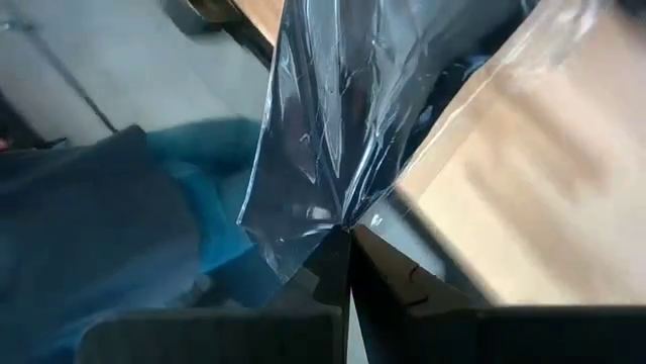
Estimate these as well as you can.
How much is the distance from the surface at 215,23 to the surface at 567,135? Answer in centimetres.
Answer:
27.2 centimetres
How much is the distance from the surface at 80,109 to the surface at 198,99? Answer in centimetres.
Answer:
125.2 centimetres
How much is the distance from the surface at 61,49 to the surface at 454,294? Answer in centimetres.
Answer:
284.1 centimetres
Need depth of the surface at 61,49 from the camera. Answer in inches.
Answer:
83.9 inches
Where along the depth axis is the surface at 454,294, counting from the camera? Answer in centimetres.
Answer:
6.3 centimetres
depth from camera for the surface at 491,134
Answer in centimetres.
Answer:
22.8 centimetres
